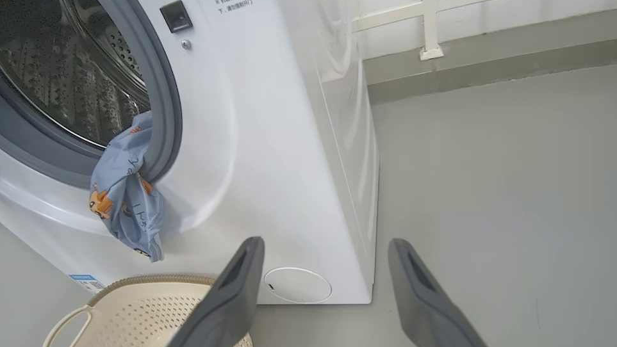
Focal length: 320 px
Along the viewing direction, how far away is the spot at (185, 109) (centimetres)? Estimated at 33.7 cm.
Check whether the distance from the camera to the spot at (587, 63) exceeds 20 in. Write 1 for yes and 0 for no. 1
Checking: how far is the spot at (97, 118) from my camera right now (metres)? 0.640 m from the camera.
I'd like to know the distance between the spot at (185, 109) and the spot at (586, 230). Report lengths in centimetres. About 62.5 cm.
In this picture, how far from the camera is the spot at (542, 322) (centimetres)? Its depth is about 40.2 cm.
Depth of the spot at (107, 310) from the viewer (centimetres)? It's 53.1 cm away.
